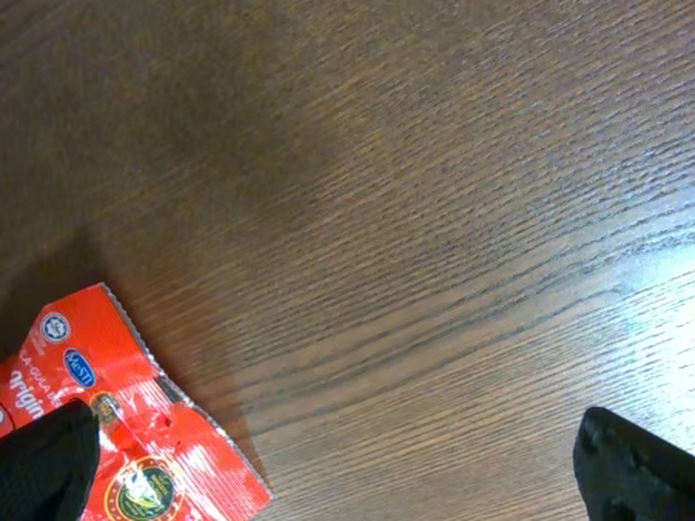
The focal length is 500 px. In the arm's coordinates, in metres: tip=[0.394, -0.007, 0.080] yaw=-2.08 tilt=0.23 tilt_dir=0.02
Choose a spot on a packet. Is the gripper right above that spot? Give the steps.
Packet: at (176, 475)
Where the gripper would land: (364, 290)
Error right in the picture ~ -0.070 m
Error up in the picture ~ -0.072 m
Picture right, in the arm's axes = (cos(yaw), sin(yaw)) = (cos(-2.08), sin(-2.08)) = (-0.487, -0.873)
Picture up, in the arm's axes = (-sin(yaw), cos(yaw)) = (0.873, -0.487)
Move = error right * picture right + error up * picture up = -0.070 * (-0.487, -0.873) + (-0.072) * (0.873, -0.487) = (-0.029, 0.096) m
New position = tip + move = (0.394, -0.007) + (-0.029, 0.096) = (0.365, 0.089) m
Distance to move = sqrt((-0.029)**2 + 0.096**2) = 0.100 m
Lined up (within 0.02 m)? 0.100 >= 0.02, so no
